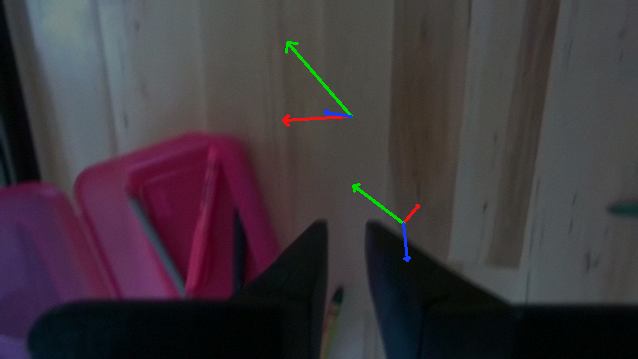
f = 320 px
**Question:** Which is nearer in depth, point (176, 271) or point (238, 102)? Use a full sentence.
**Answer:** Comparing how far point (176, 271) and point (238, 102) are from the camera, the nearer is point (238, 102).

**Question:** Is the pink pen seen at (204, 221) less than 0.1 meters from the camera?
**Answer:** no

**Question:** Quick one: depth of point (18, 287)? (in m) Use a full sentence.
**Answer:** In this image, the depth of point (18, 287) is roughly 0.222 meters.

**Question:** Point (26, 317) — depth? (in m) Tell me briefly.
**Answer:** The image puts point (26, 317) at a depth of 0.227 meters.

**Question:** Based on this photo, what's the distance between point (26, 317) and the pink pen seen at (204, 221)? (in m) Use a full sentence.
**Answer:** From point (26, 317) to the pink pen seen at (204, 221) it is 0.136 meters.

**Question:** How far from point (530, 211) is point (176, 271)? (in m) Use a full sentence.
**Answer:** Point (530, 211) lies at a distance from point (176, 271) of about 0.270 meters.

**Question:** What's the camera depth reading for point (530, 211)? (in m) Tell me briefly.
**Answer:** The image puts point (530, 211) at a depth of 0.199 meters.

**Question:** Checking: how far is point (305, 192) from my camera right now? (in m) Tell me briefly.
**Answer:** Point (305, 192) sits 0.235 meters from the camera.

